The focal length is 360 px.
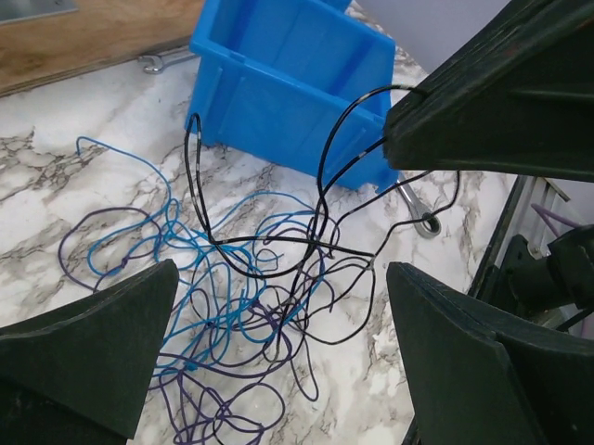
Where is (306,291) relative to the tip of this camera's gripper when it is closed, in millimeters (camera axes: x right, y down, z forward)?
(13, 43, 200)

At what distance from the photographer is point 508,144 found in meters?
0.109

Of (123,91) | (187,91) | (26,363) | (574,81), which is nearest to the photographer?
(26,363)

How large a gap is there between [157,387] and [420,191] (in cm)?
39.5

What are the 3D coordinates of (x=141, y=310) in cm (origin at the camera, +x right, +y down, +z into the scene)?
(-5.0, 2.6, 11.4)

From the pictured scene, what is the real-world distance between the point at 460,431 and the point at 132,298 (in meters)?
0.095

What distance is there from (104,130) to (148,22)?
152 mm

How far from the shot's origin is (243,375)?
29.0 centimetres

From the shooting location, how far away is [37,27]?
33.2 cm

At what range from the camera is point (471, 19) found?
23.56 inches

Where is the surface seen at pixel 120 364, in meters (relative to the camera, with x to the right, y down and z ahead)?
(-0.050, 0.038, 0.100)

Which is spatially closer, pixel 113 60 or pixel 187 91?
pixel 113 60

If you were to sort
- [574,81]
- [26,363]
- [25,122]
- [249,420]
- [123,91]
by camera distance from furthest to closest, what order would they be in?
[123,91] > [25,122] > [249,420] > [574,81] > [26,363]

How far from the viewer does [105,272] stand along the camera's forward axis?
27.8cm

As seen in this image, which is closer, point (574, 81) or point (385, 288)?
point (574, 81)

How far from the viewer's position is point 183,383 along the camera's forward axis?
269mm

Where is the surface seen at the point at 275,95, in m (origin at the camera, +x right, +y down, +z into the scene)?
(-0.021, -0.114, 0.313)

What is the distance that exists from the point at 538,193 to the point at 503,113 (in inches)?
26.00

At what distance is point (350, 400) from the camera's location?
320 millimetres

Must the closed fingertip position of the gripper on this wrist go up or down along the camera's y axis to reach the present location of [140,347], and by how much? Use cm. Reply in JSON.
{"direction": "down", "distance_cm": 1.9}

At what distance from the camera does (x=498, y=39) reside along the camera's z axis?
99 mm

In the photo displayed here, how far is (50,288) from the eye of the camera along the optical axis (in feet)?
0.846

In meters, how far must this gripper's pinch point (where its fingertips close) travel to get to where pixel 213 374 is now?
0.174

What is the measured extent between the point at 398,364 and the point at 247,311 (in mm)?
163

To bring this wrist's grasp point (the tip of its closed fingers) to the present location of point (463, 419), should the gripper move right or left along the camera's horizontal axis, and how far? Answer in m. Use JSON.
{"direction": "right", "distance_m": 0.045}

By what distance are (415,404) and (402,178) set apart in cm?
39.9

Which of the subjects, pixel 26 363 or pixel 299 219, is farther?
pixel 299 219
